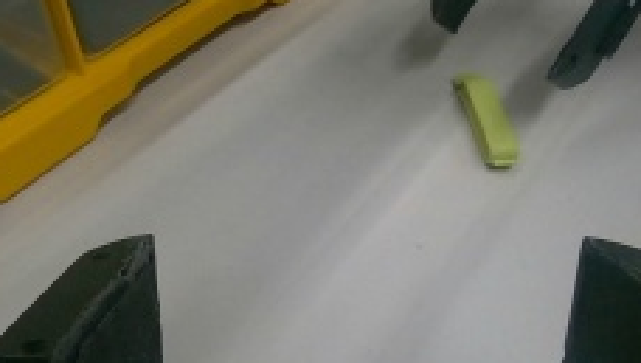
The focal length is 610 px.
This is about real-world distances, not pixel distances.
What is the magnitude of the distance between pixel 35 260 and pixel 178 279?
0.185 feet

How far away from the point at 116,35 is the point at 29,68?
0.04m

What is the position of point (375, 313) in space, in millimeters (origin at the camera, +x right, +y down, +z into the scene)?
(20, 49, 222)

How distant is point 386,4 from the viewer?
0.37 meters

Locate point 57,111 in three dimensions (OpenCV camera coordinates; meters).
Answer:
(-0.109, -0.029, 0.255)

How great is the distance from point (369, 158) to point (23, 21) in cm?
15.1

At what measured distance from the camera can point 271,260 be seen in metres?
0.24

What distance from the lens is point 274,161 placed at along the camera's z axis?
0.895ft

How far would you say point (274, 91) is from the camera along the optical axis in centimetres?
30.7

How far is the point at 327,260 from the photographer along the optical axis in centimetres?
23.7

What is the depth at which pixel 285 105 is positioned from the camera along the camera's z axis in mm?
300

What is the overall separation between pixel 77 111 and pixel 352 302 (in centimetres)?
14.3

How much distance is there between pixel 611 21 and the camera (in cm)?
24.8

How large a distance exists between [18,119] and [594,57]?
0.24 meters

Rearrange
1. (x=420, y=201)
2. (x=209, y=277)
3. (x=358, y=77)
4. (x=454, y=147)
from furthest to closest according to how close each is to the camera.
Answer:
(x=358, y=77) > (x=454, y=147) > (x=420, y=201) > (x=209, y=277)

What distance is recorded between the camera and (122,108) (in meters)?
0.29

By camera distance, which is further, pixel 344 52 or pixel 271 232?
pixel 344 52

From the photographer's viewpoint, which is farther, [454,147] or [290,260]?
[454,147]

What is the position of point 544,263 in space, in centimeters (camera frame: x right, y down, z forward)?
(8.9, 3.3, 24.1)

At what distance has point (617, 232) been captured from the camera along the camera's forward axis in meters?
0.25

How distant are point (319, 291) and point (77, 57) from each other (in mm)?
144

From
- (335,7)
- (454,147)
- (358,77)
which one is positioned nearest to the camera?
(454,147)
